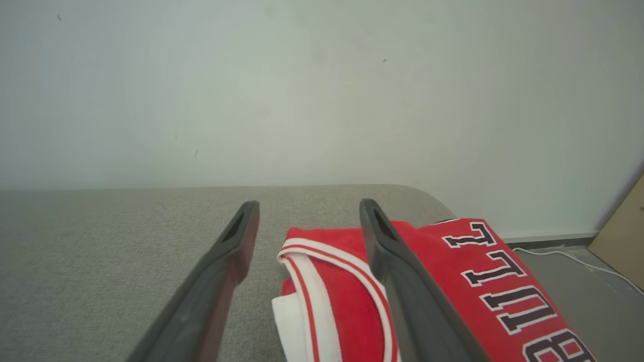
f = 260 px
Distance of point (153, 265) from the lens? -> 207 mm
Camera distance of point (446, 77)? -> 461 mm
Compute the depth of point (126, 327) in camera coordinates. -> 167 mm
